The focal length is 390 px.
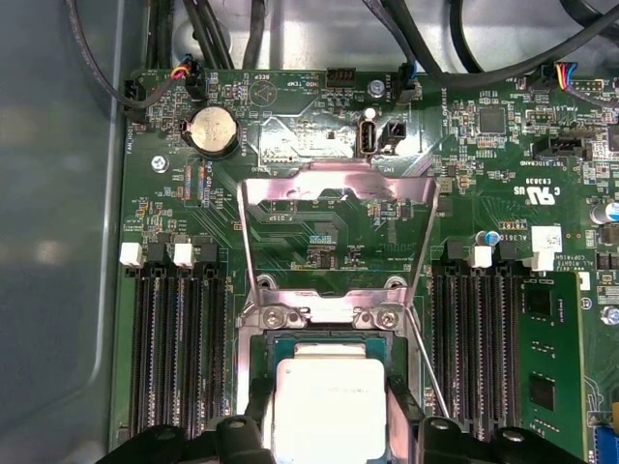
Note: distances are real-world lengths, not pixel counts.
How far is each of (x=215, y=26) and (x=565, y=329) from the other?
7.73 inches

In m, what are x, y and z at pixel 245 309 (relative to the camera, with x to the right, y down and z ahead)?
(-0.026, 0.031, 0.159)

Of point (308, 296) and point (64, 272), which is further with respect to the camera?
point (308, 296)

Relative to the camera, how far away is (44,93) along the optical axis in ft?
0.397

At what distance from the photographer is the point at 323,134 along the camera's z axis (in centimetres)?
16.9

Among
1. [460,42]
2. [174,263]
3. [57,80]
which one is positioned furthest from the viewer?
[460,42]

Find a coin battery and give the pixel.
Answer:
(214, 130)

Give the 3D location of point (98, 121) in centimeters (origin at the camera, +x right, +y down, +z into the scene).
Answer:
(-8.4, -4.6, 15.2)

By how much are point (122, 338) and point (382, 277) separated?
111 millimetres

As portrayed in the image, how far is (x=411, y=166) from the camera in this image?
6.61 inches

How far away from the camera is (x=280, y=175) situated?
6.58 inches

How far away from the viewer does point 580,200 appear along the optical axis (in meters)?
0.167

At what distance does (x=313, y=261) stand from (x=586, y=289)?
118 mm

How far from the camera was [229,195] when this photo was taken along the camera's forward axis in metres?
0.166

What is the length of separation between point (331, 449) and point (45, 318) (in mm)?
110

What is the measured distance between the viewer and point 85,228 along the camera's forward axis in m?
0.145

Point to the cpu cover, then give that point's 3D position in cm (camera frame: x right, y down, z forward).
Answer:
(291, 188), at (-0.7, -2.0, 16.3)

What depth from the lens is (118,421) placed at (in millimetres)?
155

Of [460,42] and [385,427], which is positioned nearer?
[385,427]
